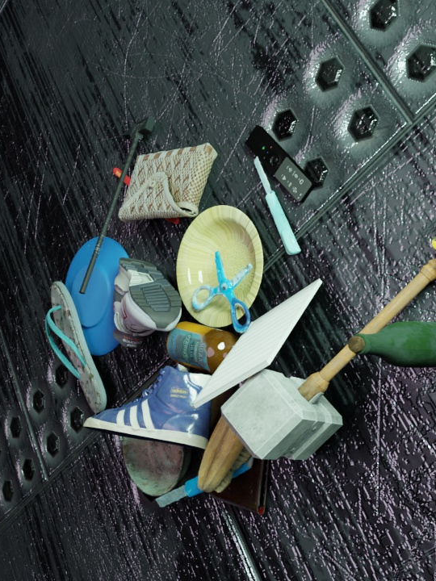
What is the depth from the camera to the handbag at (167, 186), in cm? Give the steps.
Edges: (119, 218), (215, 150)
Physical span across the line of sight: about 19.5 cm
Apparent span = sqrt((215 - 119)^2 + (218 - 150)^2) = 118 px
Focal length: about 740 px
Depth = focal length * physical span / apparent span = 740 * 19.5 / 118 = 122.3 cm
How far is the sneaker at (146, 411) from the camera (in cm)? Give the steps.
Edges: (86, 419), (208, 441)
Physical span across the line of sight: about 19.2 cm
Apparent span = sqrt((208 - 86)^2 + (441 - 419)^2) = 124 px
Depth = focal length * physical span / apparent span = 740 * 19.2 / 124 = 114.6 cm
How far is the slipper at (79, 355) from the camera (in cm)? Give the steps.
Edges: (52, 283), (99, 412)
Physical span across the line of sight: about 25.8 cm
Apparent span = sqrt((99 - 52)^2 + (412 - 283)^2) = 137 px
Depth = focal length * physical span / apparent span = 740 * 25.8 / 137 = 139.4 cm
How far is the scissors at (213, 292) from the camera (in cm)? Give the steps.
Edges: (220, 254), (192, 307)
Physical span across the line of sight: about 8.9 cm
Apparent span = sqrt((220 - 192)^2 + (307 - 254)^2) = 60 px
Depth = focal length * physical span / apparent span = 740 * 8.9 / 60 = 109.8 cm
